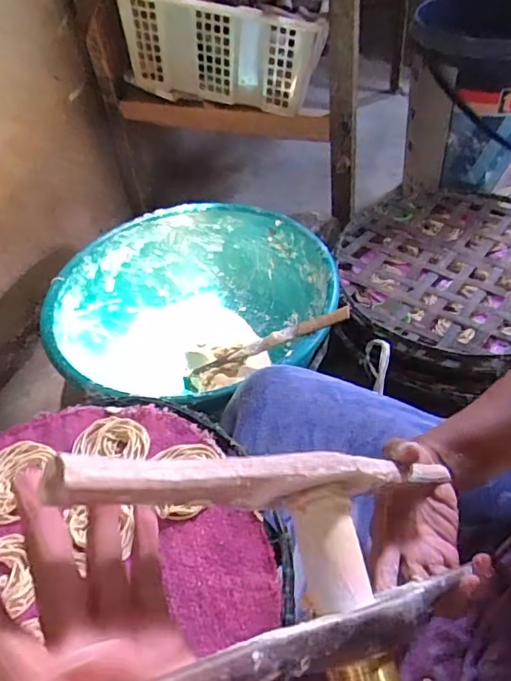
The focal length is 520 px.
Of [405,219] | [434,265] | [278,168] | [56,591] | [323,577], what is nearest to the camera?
[56,591]

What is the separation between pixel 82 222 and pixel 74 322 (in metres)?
0.296

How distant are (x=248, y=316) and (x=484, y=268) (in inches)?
16.32

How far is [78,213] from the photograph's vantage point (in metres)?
1.051

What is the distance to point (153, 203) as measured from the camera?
1.299 m

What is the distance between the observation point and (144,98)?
0.992 metres

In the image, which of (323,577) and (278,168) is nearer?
(323,577)

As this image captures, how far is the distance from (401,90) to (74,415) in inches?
59.00

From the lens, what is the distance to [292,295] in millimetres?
917

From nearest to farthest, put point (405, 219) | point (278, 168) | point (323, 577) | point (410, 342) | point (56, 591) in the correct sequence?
point (56, 591)
point (323, 577)
point (410, 342)
point (405, 219)
point (278, 168)

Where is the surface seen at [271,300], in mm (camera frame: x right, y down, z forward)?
(31, -75, 955)

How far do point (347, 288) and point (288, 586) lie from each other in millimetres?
513

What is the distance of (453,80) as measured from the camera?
2.833 ft

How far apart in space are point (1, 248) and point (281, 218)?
46.0 centimetres

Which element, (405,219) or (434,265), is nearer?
(434,265)

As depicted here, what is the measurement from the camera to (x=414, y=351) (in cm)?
71.6

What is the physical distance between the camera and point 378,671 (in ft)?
0.790

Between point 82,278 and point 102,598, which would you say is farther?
point 82,278

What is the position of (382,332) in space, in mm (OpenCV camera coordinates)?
(179, -12, 717)

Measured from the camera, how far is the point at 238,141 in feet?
4.111

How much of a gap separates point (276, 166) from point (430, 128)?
447 millimetres

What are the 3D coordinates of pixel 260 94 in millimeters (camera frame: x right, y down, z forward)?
(10, -431, 908)

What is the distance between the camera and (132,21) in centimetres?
83.9
